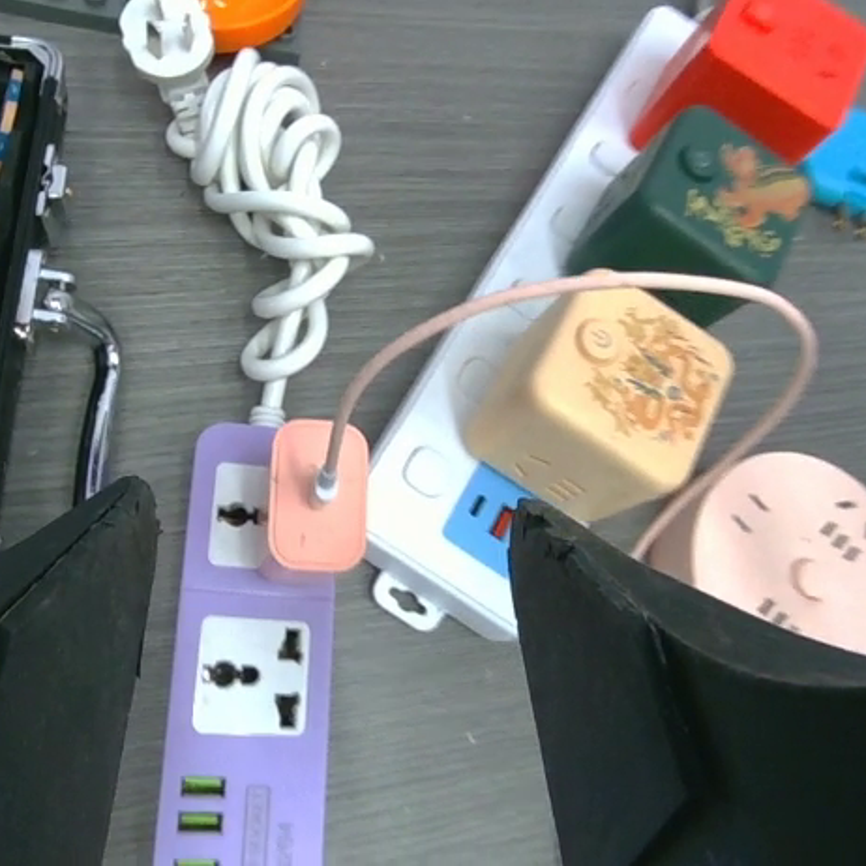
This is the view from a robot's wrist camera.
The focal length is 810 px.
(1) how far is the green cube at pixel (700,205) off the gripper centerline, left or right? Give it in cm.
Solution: 12.0 cm right
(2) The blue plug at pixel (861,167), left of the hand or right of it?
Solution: right
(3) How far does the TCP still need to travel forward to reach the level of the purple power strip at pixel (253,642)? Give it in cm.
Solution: approx. 2.6 cm
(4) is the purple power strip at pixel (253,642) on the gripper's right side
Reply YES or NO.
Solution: NO
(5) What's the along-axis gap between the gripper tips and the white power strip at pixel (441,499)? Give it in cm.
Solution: approx. 7.6 cm
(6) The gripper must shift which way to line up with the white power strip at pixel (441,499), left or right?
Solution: right
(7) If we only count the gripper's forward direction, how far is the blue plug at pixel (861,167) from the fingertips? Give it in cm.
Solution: approx. 26.8 cm
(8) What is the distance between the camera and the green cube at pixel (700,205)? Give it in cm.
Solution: approx. 26.9 cm
